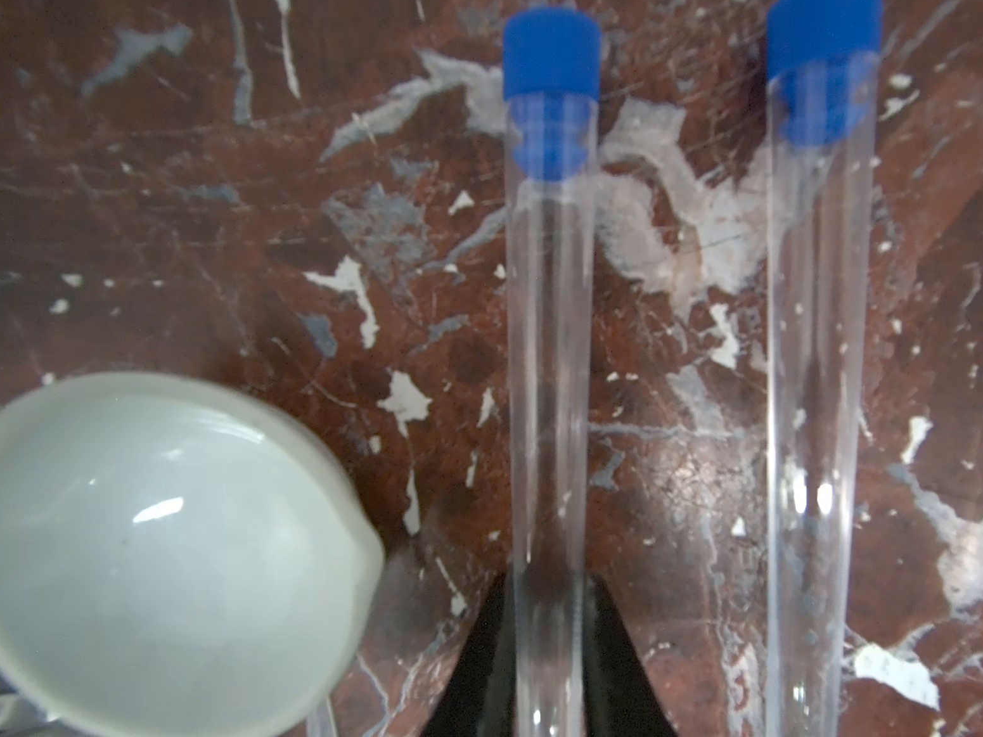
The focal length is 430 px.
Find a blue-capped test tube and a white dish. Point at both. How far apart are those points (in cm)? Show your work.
Blue-capped test tube: at (824, 22), depth: about 6.4 cm
White dish: at (165, 548), depth: about 7.6 cm
Offset in the image plane: about 13.5 cm
Depth offset = 7.6 - 6.4 = 1.2 cm
Distance = sqrt(offset in the image plane^2 + depth offset^2) = sqrt(13.5^2 + 1.2^2) = 13.6 cm
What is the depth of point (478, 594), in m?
0.097
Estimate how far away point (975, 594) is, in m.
0.100
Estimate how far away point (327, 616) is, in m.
0.075
